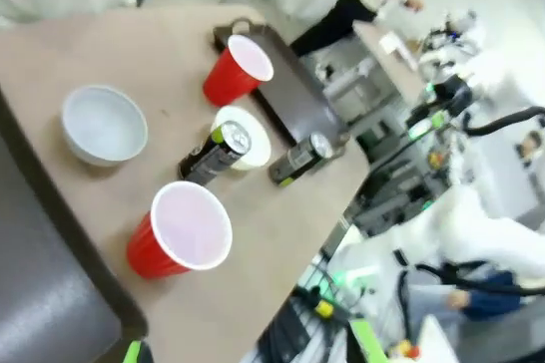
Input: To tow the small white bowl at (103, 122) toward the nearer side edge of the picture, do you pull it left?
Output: yes
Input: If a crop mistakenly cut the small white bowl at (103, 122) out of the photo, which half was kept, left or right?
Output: right
